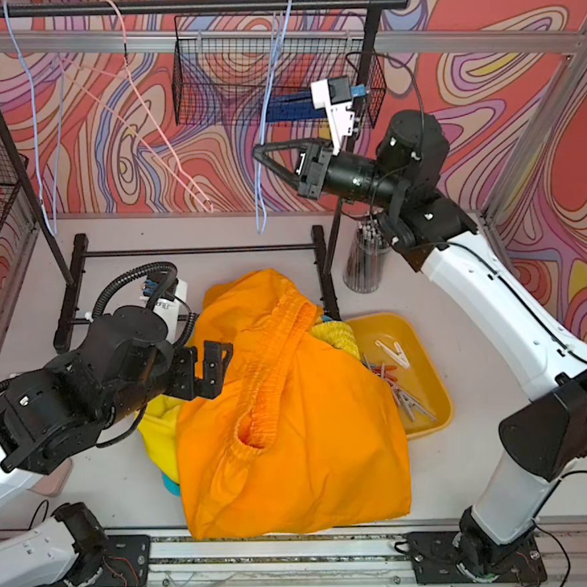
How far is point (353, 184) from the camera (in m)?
0.597
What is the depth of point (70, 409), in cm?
44.3
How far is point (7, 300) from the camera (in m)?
1.116
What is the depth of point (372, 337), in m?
0.992
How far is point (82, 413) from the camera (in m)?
0.448
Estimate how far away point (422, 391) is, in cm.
92.2
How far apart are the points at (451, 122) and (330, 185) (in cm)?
61.2
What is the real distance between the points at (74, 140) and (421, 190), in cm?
81.4
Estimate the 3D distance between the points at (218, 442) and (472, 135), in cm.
87.2
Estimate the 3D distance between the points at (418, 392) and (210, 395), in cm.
52.1
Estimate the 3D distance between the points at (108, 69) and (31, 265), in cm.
48.2
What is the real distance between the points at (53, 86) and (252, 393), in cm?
73.8
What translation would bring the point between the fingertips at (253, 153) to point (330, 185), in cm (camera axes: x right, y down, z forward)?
9.6, 4.7, -3.3
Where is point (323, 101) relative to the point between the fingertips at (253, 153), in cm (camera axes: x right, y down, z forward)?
8.4, -5.1, -5.5
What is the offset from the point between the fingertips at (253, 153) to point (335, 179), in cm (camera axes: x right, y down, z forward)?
10.1, 4.1, -3.8
